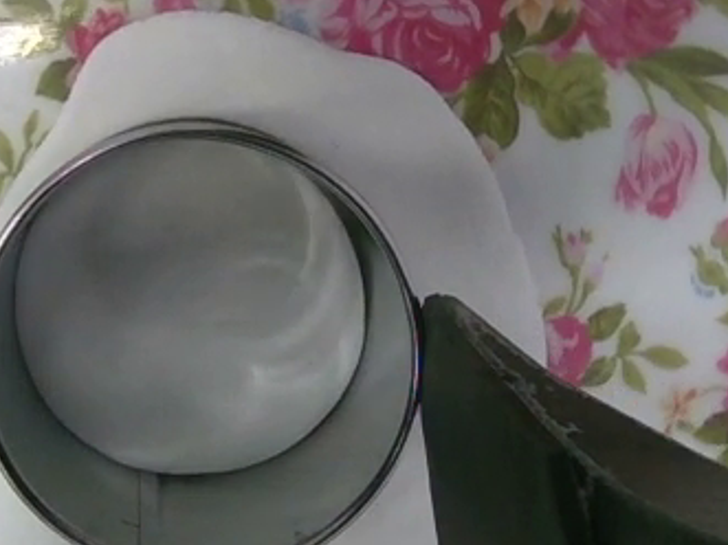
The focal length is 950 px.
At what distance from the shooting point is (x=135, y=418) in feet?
0.563

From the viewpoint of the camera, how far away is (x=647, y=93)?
0.185 metres

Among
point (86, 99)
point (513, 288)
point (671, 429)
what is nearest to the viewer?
point (86, 99)

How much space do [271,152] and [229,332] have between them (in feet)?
0.111

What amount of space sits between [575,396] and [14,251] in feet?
0.314

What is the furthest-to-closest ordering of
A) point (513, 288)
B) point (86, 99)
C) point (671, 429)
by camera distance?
1. point (671, 429)
2. point (513, 288)
3. point (86, 99)

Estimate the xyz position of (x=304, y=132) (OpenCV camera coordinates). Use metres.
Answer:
(-0.011, -0.025, 0.167)

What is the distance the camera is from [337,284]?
0.172 m

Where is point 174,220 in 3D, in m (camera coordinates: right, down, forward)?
(-0.033, -0.009, 0.165)

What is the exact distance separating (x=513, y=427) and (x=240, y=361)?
8.2 centimetres

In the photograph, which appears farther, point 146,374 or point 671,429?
point 671,429

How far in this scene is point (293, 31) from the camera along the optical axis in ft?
0.546

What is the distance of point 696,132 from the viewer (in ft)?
0.618

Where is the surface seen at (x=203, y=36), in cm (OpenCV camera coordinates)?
(-2.8, -4.1, 16.2)

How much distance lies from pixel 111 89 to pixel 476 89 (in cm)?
6.7

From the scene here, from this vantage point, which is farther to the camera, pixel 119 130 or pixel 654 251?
pixel 654 251

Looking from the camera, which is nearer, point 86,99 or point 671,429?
point 86,99

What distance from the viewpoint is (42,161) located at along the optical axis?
0.532 feet

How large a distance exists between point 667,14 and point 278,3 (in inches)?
2.87

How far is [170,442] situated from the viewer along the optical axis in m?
0.173

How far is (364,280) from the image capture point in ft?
0.567

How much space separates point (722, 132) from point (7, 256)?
134mm

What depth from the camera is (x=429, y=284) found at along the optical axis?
0.177m
